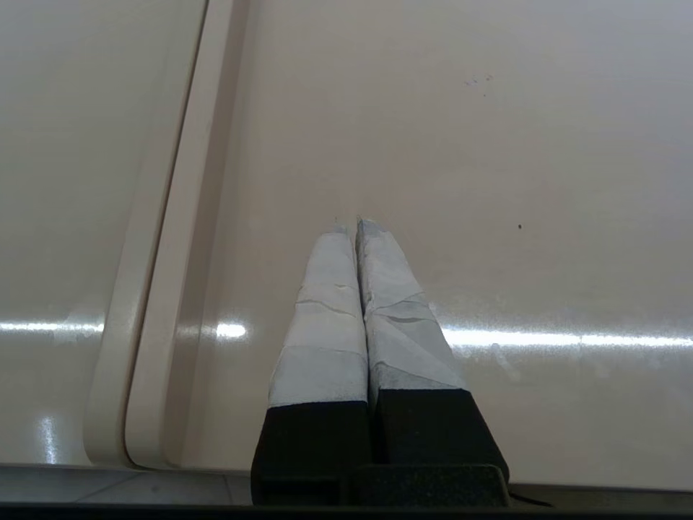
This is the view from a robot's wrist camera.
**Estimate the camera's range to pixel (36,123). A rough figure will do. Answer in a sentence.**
Along the camera's viewing axis, pixel (36,123) is 25 centimetres out.

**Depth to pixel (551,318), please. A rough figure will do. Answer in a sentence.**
Pixel (551,318) appears at a camera distance of 21 centimetres.

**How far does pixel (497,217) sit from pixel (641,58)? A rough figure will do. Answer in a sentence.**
Pixel (497,217) lies at a distance from pixel (641,58) of about 13 centimetres.

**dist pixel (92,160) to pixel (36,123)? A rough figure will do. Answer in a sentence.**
Pixel (92,160) and pixel (36,123) are 5 centimetres apart.

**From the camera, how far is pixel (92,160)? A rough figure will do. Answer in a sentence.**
Seen from the camera, pixel (92,160) lies at a depth of 23 centimetres.

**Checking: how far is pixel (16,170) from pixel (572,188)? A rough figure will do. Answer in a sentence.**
Measured in 3D, the distance from pixel (16,170) to pixel (572,188) is 28 centimetres.

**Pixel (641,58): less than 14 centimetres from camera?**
nope

